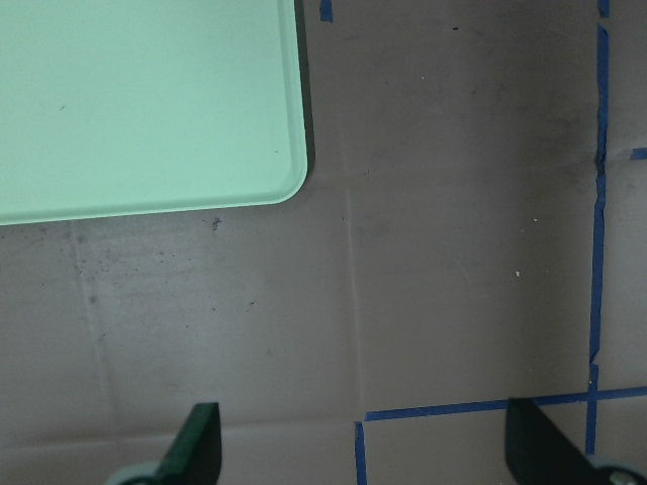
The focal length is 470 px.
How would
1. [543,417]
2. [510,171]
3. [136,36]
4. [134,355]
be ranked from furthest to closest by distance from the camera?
[134,355] → [510,171] → [136,36] → [543,417]

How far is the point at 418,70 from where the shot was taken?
406 millimetres

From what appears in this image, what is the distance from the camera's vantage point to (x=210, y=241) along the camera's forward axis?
0.43 metres

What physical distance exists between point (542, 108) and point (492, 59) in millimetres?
63

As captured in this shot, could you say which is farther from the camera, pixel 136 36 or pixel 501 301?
pixel 501 301

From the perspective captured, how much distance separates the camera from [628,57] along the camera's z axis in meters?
0.41

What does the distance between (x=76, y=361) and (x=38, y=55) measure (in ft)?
0.92

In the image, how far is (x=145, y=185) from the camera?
420 millimetres

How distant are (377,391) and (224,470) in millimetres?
179

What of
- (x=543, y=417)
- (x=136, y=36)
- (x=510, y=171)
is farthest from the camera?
(x=510, y=171)

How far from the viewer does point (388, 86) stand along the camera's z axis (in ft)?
1.34

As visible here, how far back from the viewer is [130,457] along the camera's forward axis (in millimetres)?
479

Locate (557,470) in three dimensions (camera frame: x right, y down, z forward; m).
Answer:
(0.056, 0.055, 0.112)

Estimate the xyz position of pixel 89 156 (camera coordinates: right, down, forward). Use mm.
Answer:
(-207, -78, 412)

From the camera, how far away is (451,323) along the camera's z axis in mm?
457

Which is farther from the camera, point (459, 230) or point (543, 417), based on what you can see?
point (459, 230)

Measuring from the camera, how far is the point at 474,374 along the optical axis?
0.47 metres

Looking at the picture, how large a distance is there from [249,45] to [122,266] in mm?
229

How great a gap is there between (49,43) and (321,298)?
32.2cm

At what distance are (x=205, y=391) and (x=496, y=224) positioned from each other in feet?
1.06

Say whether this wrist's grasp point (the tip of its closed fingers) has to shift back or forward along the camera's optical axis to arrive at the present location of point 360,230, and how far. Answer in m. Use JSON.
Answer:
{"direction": "forward", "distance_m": 0.275}

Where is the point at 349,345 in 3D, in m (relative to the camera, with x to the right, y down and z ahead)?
(0.024, 0.099, 0.459)

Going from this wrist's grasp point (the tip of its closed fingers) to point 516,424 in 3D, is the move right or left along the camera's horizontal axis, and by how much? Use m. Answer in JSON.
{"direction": "right", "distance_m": 0.044}

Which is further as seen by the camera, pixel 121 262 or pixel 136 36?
pixel 121 262

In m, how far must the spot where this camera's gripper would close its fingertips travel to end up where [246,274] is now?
0.29

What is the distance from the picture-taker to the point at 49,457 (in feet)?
1.56

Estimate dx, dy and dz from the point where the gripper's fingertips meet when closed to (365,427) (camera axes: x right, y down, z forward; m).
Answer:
(0.029, 0.130, 0.318)
